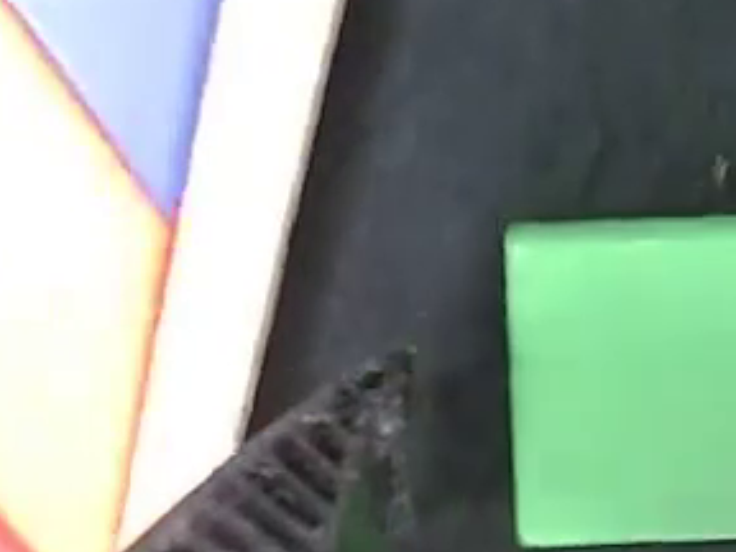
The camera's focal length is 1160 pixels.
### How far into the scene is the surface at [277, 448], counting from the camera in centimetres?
The surface at [277, 448] sits about 11.2 cm away.

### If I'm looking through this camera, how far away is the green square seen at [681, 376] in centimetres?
Maybe 12.2 cm.

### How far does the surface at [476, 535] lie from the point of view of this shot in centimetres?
It's about 14.2 cm away.

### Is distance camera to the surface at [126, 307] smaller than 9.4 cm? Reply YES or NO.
NO

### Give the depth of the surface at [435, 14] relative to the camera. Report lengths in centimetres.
Maybe 12.2 cm.

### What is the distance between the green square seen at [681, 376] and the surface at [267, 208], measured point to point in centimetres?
Roughly 4.8 cm in a straight line.

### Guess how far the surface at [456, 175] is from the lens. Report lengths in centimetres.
About 12.7 cm from the camera.

